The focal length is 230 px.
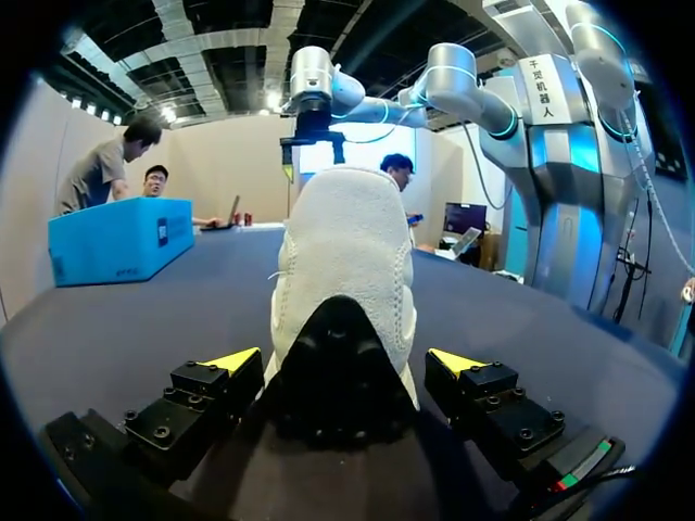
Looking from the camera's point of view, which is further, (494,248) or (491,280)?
(494,248)

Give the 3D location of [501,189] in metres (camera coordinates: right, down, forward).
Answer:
(2.000, -0.980, 2.342)

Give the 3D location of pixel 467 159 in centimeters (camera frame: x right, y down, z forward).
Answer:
(173.8, -151.9, 268.7)

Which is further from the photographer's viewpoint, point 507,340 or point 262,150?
point 262,150

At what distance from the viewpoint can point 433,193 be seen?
251.2 centimetres

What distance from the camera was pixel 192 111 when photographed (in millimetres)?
3543

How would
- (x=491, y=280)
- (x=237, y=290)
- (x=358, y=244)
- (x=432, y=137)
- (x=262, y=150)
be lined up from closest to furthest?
(x=358, y=244)
(x=237, y=290)
(x=491, y=280)
(x=262, y=150)
(x=432, y=137)

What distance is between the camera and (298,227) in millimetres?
79

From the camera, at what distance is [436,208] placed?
2.58m

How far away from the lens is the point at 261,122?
6.412ft

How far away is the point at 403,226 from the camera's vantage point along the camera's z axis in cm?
8.2

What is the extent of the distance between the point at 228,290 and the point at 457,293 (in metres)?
0.32

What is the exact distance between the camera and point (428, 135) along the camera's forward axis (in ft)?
7.49

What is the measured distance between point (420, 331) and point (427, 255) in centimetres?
38.3

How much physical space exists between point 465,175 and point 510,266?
4.920 feet

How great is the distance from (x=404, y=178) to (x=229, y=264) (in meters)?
1.40

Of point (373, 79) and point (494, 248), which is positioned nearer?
point (494, 248)

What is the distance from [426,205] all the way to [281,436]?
2.72 metres

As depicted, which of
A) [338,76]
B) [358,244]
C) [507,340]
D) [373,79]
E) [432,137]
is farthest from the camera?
[373,79]

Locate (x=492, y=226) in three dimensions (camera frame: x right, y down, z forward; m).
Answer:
(1.959, -0.524, 2.584)

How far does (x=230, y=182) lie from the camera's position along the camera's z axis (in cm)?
209.1

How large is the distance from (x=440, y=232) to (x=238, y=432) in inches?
115.86

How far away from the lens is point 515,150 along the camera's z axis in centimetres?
46.6
